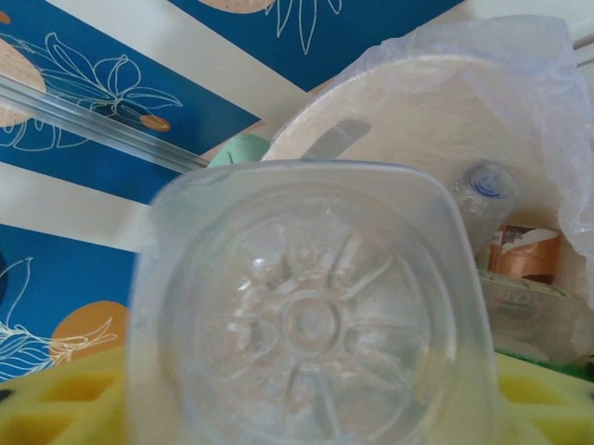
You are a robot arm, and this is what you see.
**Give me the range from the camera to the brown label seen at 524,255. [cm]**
34.1 cm.

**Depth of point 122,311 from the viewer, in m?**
0.738 m.

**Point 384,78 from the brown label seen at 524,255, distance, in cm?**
23.5 cm.

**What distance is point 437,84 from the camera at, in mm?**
197 mm.

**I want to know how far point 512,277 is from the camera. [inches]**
12.8 in.

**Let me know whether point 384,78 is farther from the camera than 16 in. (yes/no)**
No.

